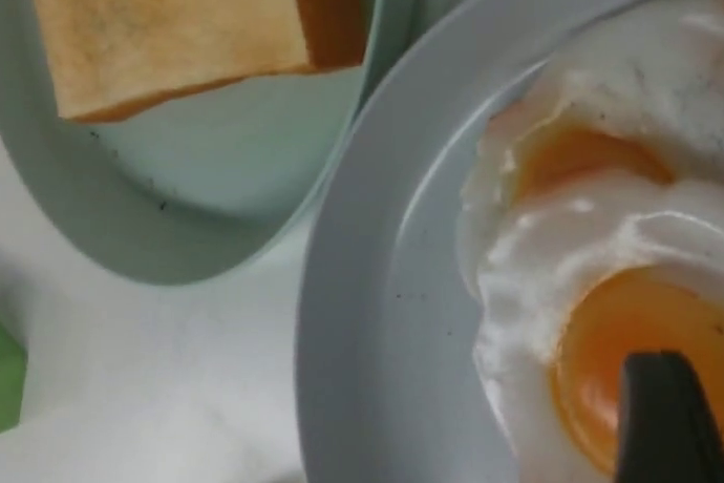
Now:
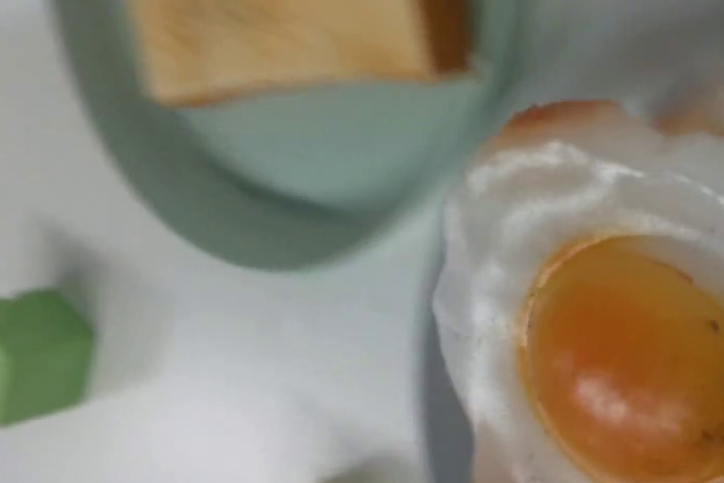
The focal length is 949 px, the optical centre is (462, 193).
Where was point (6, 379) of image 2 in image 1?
out of view
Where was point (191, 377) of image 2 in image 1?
[111, 397]
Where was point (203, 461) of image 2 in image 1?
out of view
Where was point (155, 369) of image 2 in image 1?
[78, 390]
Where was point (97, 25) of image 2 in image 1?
[11, 41]
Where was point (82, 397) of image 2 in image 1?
[16, 420]
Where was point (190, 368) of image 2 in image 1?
[110, 387]
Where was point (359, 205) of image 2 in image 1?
[260, 211]
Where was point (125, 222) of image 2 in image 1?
[47, 241]
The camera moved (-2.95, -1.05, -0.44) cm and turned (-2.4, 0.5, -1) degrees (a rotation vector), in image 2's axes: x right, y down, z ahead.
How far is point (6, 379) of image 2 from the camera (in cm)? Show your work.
Same point in image 1: out of view, so can't triangulate
Depth by eye ≈ 34.2 cm
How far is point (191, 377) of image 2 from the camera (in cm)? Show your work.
Same point in image 1: (111, 397)
Lens distortion: small
Without the rotation = (111, 397) rotated by (2.4, -0.5, 1) degrees = (101, 350)
Shift in x = 101 − 191 = -90 px
Pixels from centre = 101 − 462 = -361 px
Depth = (focal length × move right − pixels from centre × move ahead) / shift = (949 × (-2.95) − (-361) × (-0.44)) / (-90) = (-2799.55 − 158.84) / (-90) = -2958.39 / (-90) = 32.9 cm
